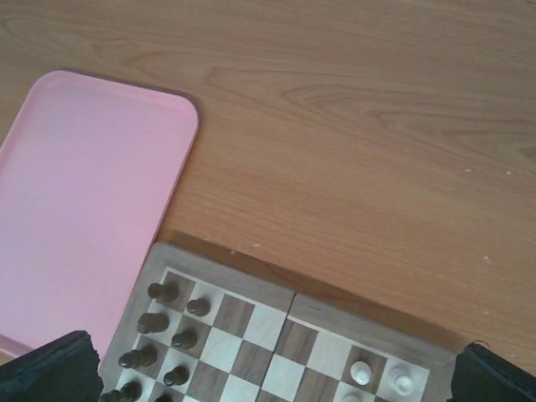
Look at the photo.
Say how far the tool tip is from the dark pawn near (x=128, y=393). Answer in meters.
0.273 m

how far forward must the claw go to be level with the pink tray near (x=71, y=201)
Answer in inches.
11.9 in

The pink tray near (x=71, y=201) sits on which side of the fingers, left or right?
Left

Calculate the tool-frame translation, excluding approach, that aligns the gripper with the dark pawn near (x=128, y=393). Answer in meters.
Left by 0.127 m / down by 0.191 m

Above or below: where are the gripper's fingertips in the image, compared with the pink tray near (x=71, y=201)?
Below

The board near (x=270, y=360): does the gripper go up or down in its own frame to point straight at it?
Down

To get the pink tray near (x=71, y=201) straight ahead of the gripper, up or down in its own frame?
Down

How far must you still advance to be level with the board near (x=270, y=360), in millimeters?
163 mm

